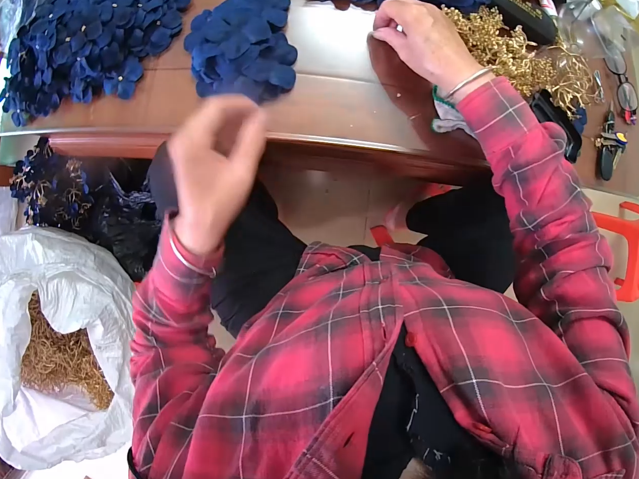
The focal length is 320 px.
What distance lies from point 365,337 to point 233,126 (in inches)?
7.58

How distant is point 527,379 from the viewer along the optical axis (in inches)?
6.67

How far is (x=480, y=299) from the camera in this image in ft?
0.781

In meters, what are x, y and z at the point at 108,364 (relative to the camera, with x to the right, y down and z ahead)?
(-0.420, 0.260, 0.485)

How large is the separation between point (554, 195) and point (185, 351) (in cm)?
40.8

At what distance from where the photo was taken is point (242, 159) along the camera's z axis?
0.243m

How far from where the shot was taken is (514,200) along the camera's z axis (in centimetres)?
27.8

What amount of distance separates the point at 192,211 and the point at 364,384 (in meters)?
0.184

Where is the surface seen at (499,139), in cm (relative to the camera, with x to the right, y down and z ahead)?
(17.1, -9.2, 25.1)

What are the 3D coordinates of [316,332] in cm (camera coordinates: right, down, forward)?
(-0.3, 7.2, 23.6)

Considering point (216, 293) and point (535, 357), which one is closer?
point (535, 357)

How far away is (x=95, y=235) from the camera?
0.723m

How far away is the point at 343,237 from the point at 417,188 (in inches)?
9.99

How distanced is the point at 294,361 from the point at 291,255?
24.5 cm

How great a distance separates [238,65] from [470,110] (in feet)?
0.775

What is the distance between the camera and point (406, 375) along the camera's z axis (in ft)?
0.663

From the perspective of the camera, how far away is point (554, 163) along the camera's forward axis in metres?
0.227

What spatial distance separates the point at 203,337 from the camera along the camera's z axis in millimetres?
339

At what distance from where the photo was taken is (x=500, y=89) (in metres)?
0.234
